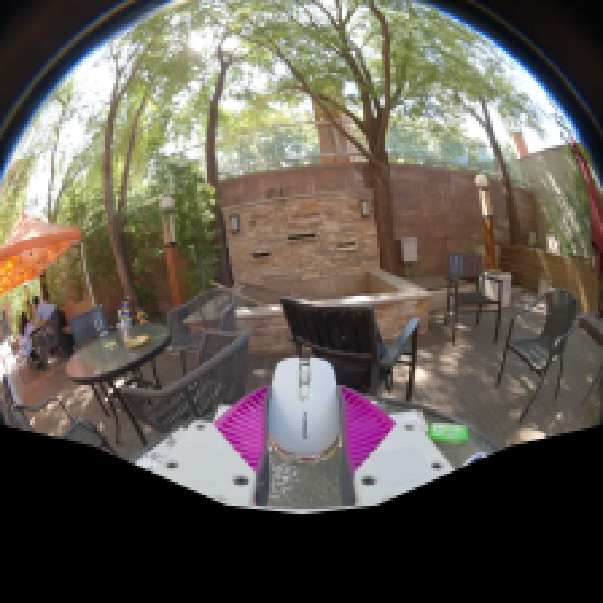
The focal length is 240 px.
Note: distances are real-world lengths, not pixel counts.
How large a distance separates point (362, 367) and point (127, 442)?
169.7 cm

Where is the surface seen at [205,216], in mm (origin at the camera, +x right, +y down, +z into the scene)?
(-1466, -1284, 3231)

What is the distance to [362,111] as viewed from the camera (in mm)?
3297

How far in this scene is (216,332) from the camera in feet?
3.807

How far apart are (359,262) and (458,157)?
3499 millimetres

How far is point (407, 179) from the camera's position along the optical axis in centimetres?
377.0

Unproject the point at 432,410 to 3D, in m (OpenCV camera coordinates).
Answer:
(0.291, 0.246, 0.425)

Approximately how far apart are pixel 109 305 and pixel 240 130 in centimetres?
438.6

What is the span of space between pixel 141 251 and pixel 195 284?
1286 millimetres

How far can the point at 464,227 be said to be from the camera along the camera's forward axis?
395.8 cm

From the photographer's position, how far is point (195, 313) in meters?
2.172

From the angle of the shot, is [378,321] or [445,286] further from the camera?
[445,286]

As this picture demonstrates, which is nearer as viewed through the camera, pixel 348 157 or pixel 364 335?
pixel 364 335

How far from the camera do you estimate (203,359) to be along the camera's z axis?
4.002 ft

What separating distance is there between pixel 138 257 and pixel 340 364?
13.277 ft

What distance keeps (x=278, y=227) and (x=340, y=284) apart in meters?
1.444

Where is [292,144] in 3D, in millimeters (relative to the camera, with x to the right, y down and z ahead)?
(-180, -2878, 3631)

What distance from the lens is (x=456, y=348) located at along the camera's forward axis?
1.896 meters

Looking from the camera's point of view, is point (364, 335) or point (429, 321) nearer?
point (364, 335)

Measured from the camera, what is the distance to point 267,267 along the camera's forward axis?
4.033 meters

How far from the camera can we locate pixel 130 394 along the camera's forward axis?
2.107 ft

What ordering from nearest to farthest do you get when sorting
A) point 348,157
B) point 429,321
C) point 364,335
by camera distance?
point 364,335 → point 429,321 → point 348,157

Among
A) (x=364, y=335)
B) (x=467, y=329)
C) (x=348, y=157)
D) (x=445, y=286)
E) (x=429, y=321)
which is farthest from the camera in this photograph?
(x=348, y=157)
